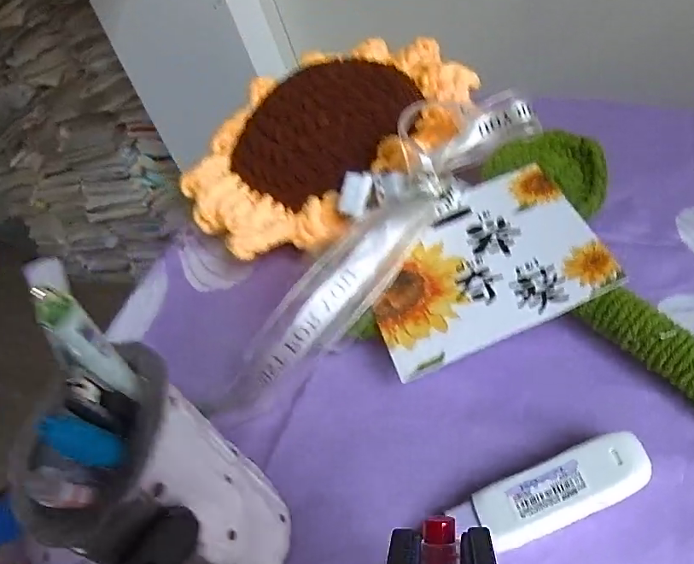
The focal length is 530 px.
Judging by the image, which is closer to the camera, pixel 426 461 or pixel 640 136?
pixel 426 461

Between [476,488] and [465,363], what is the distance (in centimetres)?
6.2

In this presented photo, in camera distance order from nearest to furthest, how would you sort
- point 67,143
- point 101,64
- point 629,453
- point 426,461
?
point 629,453 < point 426,461 < point 101,64 < point 67,143

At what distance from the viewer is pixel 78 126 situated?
1000 mm

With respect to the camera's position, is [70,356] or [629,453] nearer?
[70,356]

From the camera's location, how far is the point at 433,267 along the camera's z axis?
24.2 cm

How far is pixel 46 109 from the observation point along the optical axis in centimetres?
99.9

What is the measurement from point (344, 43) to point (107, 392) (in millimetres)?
613

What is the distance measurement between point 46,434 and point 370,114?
250mm

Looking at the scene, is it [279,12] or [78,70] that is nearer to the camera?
[279,12]

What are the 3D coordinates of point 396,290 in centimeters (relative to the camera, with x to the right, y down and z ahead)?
(2.3, 0.4, 24.1)

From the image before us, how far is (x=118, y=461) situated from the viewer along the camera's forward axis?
132mm

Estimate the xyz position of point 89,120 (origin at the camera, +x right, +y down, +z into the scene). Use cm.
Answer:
(-53.8, -35.9, 97.2)

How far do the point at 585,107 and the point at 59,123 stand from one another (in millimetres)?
1073

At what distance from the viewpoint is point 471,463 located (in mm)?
198

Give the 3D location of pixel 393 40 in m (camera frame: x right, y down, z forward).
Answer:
(0.046, -0.307, 0.614)

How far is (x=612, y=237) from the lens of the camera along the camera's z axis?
0.858ft

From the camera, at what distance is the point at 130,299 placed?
36.9cm

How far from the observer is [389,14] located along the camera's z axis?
0.590m

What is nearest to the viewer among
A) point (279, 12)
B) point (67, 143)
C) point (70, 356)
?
point (70, 356)

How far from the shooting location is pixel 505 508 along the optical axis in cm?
16.6

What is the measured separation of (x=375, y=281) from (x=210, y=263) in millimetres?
173

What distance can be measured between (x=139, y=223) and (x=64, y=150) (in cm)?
26.8
